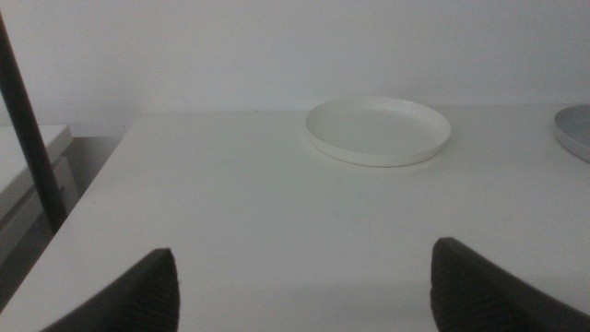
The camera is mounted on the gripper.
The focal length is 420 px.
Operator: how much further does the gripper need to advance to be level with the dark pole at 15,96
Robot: approx. 11 in
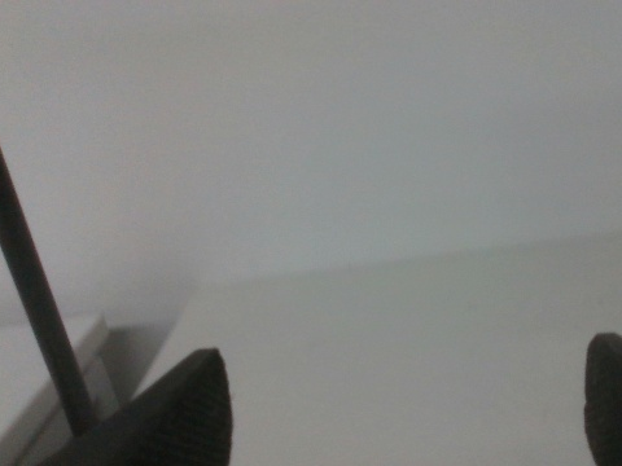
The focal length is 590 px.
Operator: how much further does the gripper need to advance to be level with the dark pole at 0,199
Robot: approx. 10 in
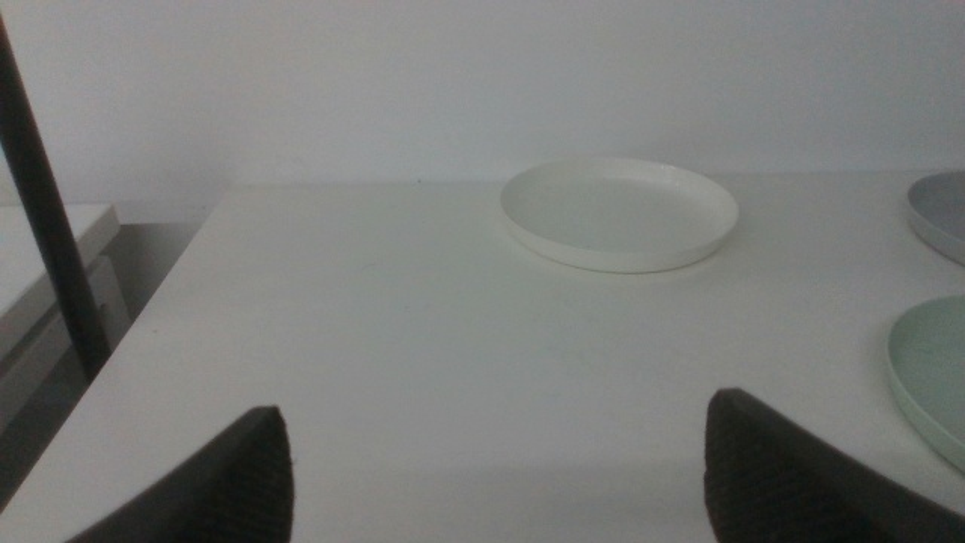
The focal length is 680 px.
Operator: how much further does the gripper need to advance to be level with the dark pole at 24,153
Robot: approx. 11 in
